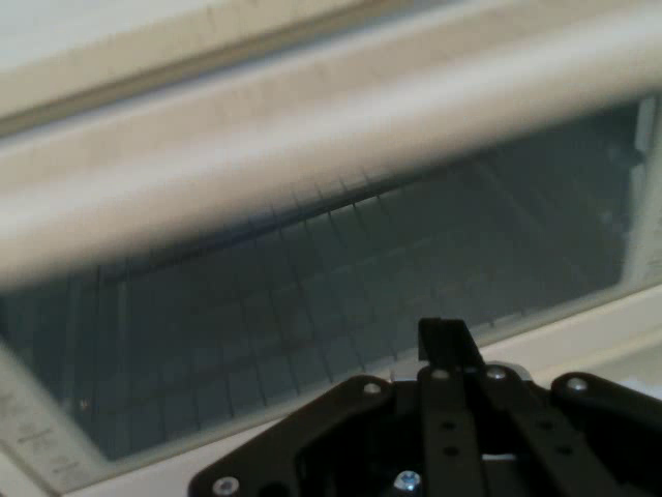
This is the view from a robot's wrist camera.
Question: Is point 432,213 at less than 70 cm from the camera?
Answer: yes

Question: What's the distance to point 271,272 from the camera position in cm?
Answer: 51.3 cm

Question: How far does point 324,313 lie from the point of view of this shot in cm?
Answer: 46.9 cm

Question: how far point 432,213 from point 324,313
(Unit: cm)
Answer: 13.7 cm

